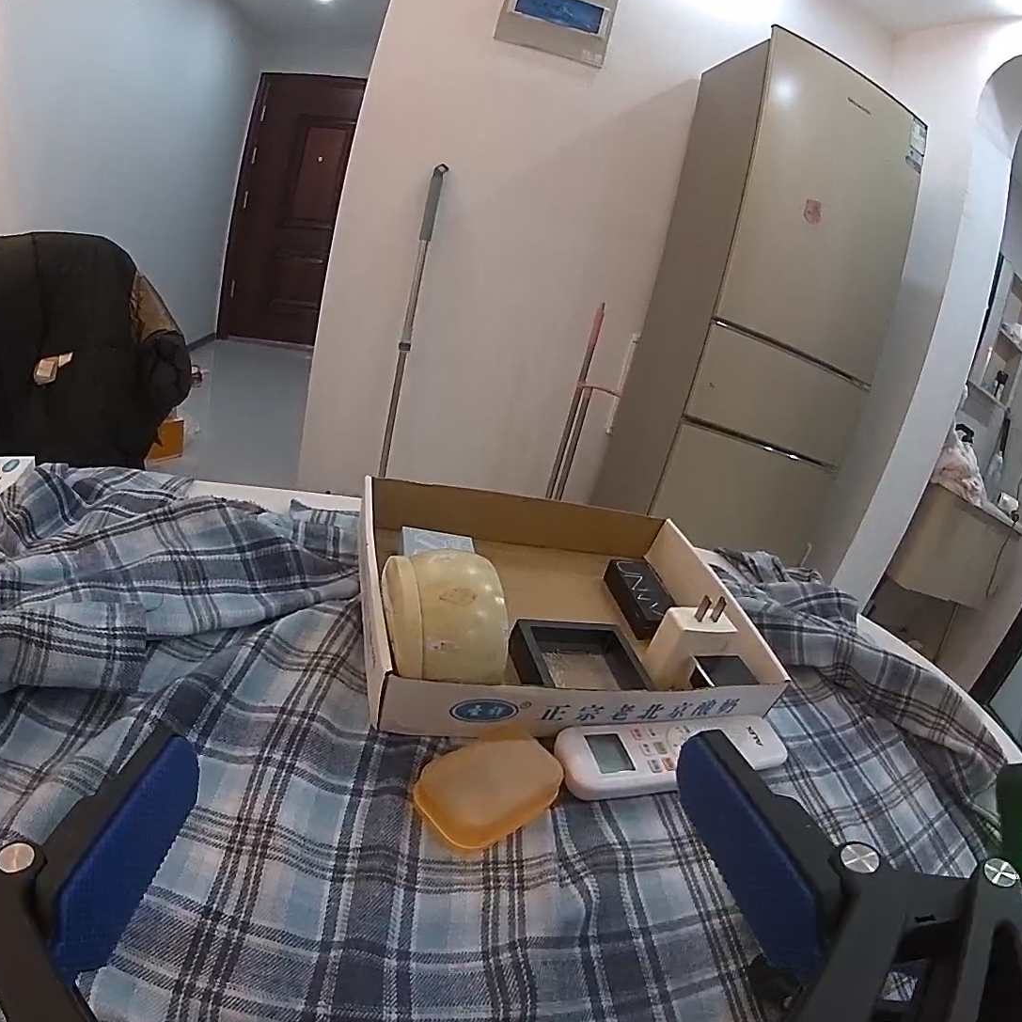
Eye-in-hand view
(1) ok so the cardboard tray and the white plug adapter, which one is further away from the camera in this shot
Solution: The cardboard tray is farther.
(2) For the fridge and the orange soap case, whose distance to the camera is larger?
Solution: The fridge is more distant.
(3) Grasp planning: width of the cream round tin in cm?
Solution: It's about 5.0 cm across.
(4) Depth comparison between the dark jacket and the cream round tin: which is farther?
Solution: It's the dark jacket.
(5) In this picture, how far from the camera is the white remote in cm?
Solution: Looks like 25.4 cm.
